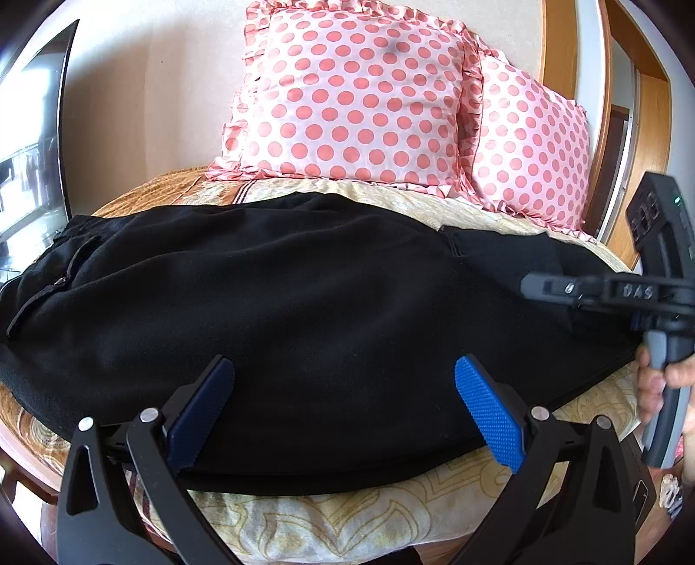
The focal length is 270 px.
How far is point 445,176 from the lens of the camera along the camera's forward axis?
1.525 feet

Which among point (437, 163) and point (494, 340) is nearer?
point (494, 340)

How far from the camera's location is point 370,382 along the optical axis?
0.110m

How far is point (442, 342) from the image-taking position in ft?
0.443

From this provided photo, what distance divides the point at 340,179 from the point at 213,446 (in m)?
0.449

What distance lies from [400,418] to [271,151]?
0.453m

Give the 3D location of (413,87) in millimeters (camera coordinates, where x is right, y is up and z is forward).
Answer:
(125, 371, 393)

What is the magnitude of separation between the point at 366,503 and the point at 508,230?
0.432 m

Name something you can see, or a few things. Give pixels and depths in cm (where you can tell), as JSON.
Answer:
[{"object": "black fleece pants", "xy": [304, 304], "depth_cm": 14.2}, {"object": "yellow patterned bedspread", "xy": [347, 516]}]

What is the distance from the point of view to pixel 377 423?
9.5cm

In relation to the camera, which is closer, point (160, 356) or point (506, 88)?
point (160, 356)

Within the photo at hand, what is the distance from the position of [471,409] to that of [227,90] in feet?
2.215

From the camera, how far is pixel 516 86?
376 millimetres

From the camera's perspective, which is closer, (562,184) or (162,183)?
(162,183)

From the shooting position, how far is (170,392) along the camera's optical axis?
89 millimetres

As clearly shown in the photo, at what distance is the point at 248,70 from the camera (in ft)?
1.336

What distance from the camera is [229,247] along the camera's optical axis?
0.590 feet

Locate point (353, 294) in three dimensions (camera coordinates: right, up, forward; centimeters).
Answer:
(0.4, -0.6, 15.7)
